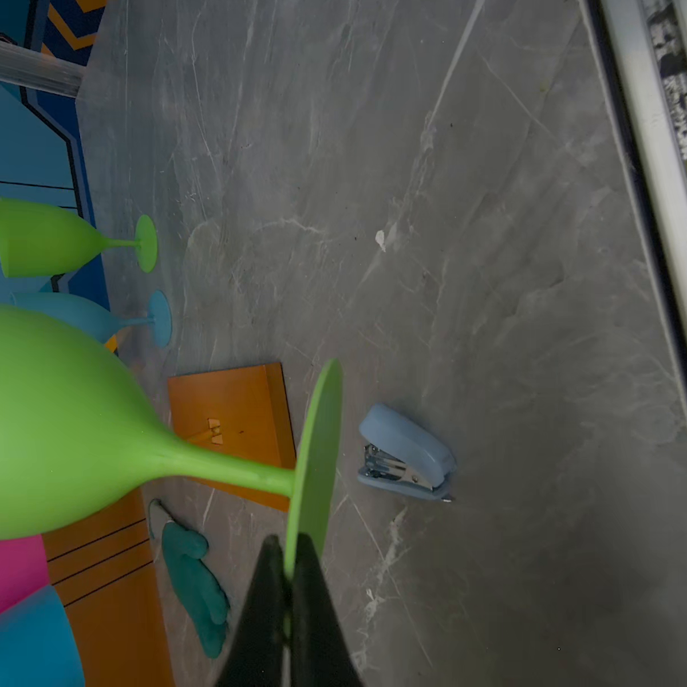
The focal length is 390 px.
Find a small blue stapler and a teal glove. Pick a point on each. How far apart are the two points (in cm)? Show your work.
Small blue stapler: pixel (410, 466), depth ≈ 22.8 cm
Teal glove: pixel (185, 547), depth ≈ 50.8 cm
Offset in the image plane ≈ 28.1 cm
Depth offset = 50.8 - 22.8 = 28.0 cm
Straight-line distance = √(offset in the image plane² + depth offset²) = √(28.1² + 28.0²) = 39.7 cm
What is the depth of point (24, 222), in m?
0.416
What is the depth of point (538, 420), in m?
0.197
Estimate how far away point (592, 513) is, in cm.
18.4
